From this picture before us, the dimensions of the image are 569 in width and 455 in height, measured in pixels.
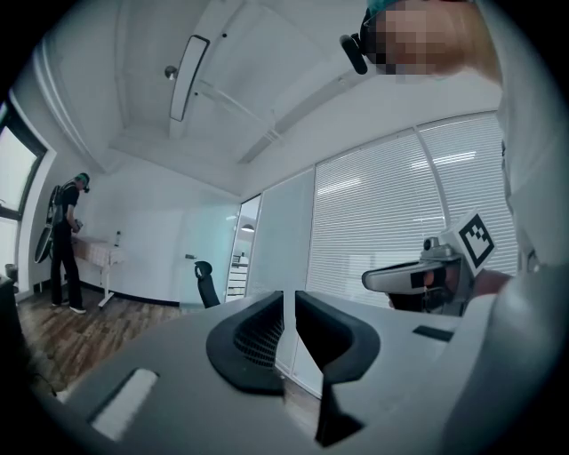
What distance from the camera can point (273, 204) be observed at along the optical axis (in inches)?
77.70

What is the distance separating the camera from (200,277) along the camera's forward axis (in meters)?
1.090

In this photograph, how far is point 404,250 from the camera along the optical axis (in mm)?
705

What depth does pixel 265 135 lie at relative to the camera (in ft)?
6.908

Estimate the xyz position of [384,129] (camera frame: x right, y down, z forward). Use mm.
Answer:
(937, -924, 941)

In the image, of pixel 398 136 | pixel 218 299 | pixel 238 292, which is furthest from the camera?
pixel 238 292

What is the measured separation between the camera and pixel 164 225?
6.405ft

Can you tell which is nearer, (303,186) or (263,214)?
(303,186)

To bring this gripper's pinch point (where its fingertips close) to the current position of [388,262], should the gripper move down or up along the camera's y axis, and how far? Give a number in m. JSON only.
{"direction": "down", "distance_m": 0.197}

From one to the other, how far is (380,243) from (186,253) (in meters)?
2.921

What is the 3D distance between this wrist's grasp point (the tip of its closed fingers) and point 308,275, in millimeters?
1205

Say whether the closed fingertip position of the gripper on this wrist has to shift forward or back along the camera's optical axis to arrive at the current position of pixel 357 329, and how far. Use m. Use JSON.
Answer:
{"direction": "back", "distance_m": 0.061}

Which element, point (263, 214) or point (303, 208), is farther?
point (263, 214)

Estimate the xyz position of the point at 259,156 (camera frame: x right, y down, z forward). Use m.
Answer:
(-0.625, -1.604, 2.877)

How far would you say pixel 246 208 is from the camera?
299.6cm

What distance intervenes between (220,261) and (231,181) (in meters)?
1.825

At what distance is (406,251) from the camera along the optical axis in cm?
69.3

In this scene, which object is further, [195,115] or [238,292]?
[238,292]

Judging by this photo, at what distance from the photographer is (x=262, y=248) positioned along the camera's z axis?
1.883m

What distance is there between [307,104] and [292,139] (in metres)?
0.637

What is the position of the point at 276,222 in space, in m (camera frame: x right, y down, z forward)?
(-0.137, -0.045, 1.806)

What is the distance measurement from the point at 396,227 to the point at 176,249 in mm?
3110

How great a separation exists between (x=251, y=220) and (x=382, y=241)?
8.840ft

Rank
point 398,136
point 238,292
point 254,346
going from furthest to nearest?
point 238,292 → point 398,136 → point 254,346

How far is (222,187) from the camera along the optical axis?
2778mm

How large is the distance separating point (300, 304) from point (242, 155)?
11.276 ft

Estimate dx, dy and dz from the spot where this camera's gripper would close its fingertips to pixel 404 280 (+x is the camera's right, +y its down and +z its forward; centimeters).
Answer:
(12.8, 0.9, 0.8)
